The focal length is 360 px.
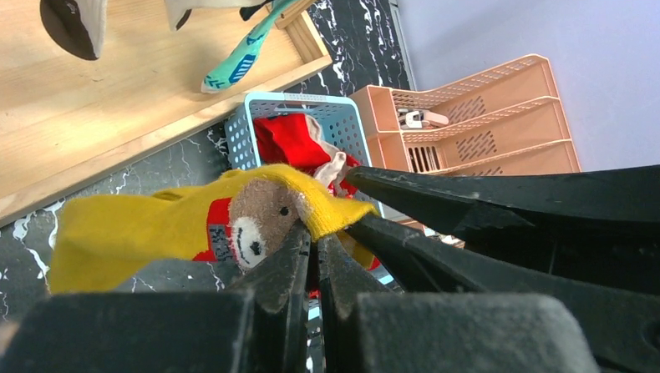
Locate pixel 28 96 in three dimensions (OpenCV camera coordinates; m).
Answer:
(-0.315, -0.094, 0.363)

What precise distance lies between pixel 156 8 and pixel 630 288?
0.561 meters

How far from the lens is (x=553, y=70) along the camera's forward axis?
2.344 feet

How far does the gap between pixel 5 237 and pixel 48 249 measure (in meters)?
0.037

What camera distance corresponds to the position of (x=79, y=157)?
384mm

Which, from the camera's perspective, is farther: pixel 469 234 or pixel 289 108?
pixel 289 108

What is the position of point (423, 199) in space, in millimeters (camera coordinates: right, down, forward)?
(40, 6, 154)

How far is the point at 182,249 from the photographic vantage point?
0.525 feet

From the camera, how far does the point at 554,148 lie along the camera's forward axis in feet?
2.310

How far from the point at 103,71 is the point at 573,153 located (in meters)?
0.781

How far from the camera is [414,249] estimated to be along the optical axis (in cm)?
13.6

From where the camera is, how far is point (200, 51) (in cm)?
50.9

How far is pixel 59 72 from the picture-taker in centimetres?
38.6

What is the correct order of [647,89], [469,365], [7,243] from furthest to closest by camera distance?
[647,89] → [7,243] → [469,365]

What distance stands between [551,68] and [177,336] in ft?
2.802

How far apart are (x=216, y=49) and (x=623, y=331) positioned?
552mm

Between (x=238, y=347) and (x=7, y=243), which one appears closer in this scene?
(x=238, y=347)

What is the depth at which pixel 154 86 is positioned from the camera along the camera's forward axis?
1.492 ft

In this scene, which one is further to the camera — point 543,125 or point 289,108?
point 543,125

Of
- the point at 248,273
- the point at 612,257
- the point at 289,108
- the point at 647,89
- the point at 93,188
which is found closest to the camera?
the point at 248,273

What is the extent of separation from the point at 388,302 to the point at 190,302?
0.018 meters

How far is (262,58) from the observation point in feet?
1.914

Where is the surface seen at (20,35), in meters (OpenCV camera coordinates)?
(-0.330, -0.161, 0.369)
